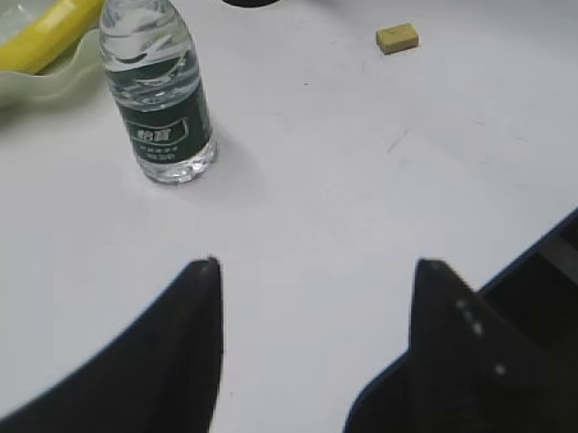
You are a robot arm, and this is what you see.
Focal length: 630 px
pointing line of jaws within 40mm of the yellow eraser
no
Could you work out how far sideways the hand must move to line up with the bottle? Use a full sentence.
Seen from the wrist camera, the bottle is offset from the fingertips by 93mm to the left.
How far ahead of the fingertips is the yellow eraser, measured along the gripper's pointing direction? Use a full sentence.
Measured along the approach axis, the fingertips are short of the yellow eraser by 428mm.
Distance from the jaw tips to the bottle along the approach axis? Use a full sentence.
Looking down the gripper's axis, the fingertips are behind the bottle by 260mm.
